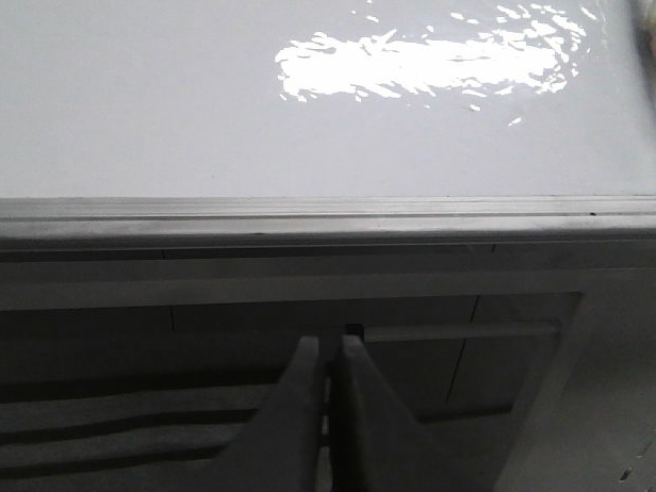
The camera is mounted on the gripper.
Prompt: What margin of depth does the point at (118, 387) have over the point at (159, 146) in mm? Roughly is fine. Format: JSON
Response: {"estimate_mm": 105}

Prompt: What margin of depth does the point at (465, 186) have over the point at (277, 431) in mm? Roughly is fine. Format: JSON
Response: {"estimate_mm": 175}

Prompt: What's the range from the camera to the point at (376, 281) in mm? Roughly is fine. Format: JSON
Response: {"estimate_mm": 267}

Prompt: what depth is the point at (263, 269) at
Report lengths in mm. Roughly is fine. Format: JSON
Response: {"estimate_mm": 246}

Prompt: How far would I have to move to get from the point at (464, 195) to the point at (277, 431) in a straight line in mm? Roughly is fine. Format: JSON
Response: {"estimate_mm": 195}

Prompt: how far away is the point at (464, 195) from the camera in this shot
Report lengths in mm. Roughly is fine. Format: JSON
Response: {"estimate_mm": 251}

